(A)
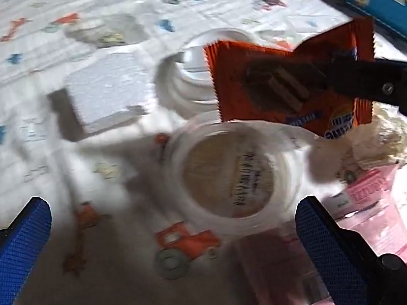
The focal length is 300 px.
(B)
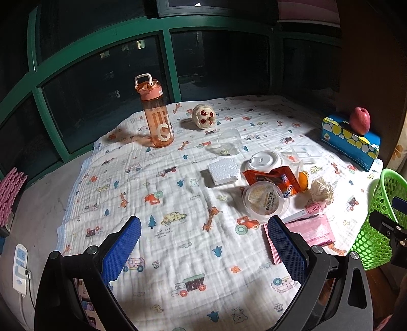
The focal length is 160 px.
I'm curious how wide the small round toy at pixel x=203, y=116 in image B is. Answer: Width-wise, the small round toy at pixel x=203, y=116 in image B comes in at 8.5 centimeters.
